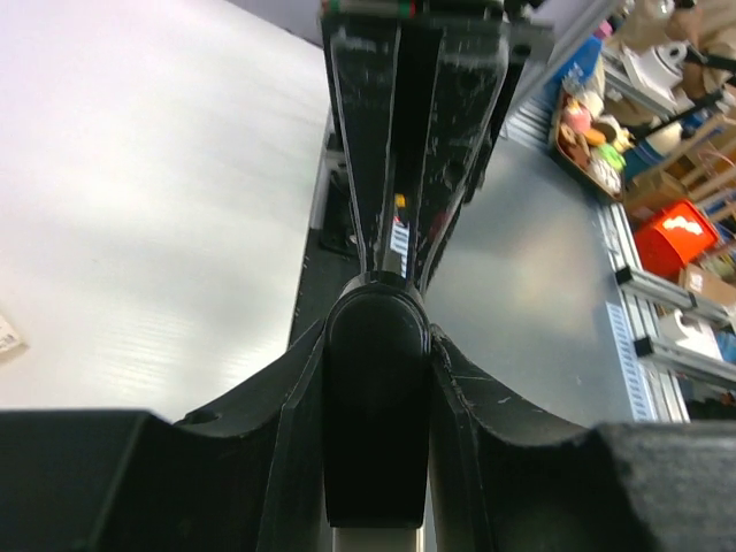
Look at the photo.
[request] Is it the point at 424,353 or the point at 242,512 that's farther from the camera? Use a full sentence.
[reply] In terms of distance to the camera, between the point at 424,353 and the point at 242,512 the larger belongs to the point at 424,353.
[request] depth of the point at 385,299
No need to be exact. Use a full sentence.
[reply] The camera sees the point at 385,299 at a depth of 4 inches.
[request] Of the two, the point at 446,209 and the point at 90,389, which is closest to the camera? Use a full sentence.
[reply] Comparing the point at 446,209 and the point at 90,389, the smaller distance from the camera belongs to the point at 446,209.
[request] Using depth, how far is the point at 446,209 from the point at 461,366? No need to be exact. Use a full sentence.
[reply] The distance from the point at 446,209 to the point at 461,366 is 3 inches.
